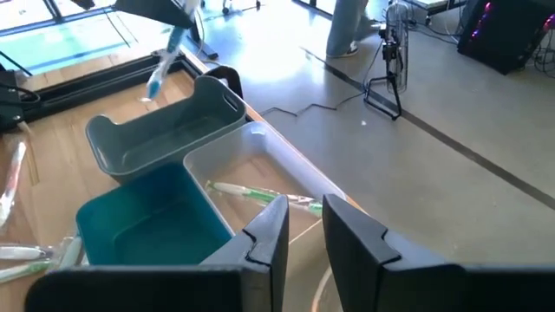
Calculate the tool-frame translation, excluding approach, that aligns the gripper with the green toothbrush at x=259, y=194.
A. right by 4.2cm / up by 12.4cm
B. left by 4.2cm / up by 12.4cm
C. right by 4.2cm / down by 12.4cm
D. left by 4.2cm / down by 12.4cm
D
